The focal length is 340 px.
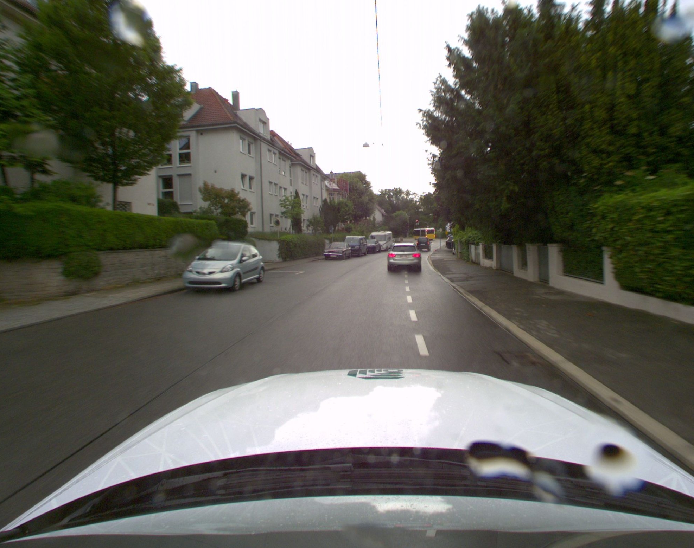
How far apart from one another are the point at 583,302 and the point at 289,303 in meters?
6.72

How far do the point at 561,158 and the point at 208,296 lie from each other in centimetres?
1017

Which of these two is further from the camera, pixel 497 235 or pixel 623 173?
pixel 497 235

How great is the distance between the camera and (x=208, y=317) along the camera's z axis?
287 inches

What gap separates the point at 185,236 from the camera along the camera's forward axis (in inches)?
576

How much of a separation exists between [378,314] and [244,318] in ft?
8.99

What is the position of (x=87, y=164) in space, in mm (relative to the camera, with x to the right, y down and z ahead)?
(-9402, -3974, 12817)

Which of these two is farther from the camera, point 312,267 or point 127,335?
point 312,267

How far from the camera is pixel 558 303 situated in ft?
23.9

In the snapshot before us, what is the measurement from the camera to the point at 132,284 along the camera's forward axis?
38.8ft

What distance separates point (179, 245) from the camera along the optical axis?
14515 millimetres

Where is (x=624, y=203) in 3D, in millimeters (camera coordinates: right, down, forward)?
(5223, -1302, 5941)

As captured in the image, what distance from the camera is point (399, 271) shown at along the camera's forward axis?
1794 centimetres

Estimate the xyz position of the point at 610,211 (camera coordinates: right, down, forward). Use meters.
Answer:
(5.30, -1.22, 6.38)

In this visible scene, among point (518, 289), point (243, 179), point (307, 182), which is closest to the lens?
point (518, 289)

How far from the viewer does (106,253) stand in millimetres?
11086

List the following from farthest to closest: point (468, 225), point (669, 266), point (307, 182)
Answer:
point (307, 182), point (468, 225), point (669, 266)

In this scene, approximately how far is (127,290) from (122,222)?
2.32 meters

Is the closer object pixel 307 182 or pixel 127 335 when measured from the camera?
pixel 127 335

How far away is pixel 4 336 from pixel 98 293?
4.30 metres

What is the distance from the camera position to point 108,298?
376 inches

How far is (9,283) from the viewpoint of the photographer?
32.0 feet

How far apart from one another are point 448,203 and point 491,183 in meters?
3.05
